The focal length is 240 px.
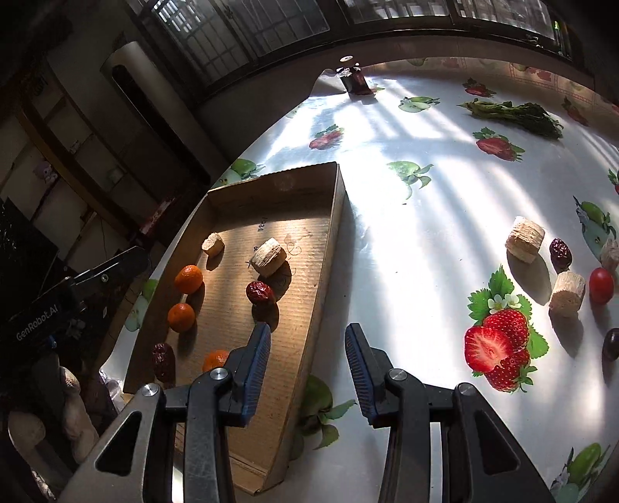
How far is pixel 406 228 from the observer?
0.202m

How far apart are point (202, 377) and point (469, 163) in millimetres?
309

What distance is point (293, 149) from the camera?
37.7 centimetres

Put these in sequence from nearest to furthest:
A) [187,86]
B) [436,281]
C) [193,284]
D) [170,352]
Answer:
[436,281], [170,352], [193,284], [187,86]

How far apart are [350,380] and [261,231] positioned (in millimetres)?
189

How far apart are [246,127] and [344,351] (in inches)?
72.67

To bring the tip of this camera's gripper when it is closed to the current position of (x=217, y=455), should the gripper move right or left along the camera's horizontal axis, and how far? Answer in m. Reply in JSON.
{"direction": "left", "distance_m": 0.023}

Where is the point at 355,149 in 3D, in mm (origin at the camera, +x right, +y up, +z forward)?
(71, 167, 303)

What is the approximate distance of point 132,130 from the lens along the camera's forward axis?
120.8 centimetres

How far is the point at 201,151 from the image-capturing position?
62.34 inches

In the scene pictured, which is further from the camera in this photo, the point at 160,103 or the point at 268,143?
the point at 160,103

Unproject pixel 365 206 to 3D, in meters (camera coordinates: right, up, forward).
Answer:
(0.061, 0.063, 0.236)

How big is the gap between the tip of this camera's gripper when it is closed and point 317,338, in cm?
4.6

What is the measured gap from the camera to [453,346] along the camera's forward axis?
134 mm

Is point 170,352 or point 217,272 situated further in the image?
point 217,272

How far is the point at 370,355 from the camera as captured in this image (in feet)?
0.293

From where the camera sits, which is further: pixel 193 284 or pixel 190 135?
pixel 190 135

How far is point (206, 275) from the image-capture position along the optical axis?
10.68 inches

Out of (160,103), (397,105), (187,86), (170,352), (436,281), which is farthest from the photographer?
(187,86)

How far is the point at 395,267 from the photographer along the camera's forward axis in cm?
18.7

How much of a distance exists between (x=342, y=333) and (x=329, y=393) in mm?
47

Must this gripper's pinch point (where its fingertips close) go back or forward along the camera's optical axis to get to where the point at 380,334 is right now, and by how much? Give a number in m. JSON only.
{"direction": "forward", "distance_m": 0.033}

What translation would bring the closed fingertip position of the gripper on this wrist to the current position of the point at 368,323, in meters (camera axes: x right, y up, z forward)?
(0.046, -0.006, 0.042)

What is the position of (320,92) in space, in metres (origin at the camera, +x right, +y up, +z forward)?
(0.037, 0.448, 0.489)

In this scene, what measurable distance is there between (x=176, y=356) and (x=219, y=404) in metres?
0.207

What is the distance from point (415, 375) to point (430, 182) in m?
0.192

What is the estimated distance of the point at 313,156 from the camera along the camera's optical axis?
33.6 centimetres
